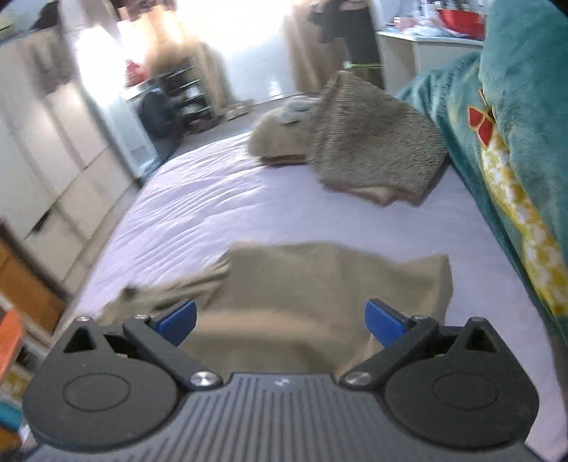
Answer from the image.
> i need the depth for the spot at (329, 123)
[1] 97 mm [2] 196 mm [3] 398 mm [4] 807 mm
3
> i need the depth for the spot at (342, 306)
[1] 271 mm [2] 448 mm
1
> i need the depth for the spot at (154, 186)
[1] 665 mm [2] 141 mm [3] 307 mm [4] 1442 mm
1
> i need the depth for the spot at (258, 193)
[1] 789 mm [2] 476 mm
2
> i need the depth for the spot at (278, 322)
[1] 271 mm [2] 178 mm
1
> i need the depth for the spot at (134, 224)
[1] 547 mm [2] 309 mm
1
